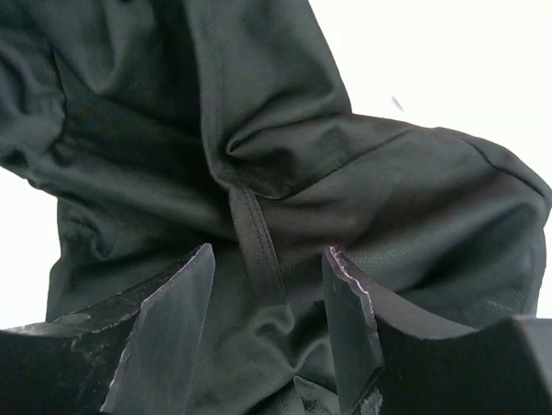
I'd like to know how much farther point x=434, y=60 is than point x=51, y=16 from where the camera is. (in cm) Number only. 11.4
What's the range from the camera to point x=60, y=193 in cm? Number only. 19.1
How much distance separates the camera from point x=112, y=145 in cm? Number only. 19.8
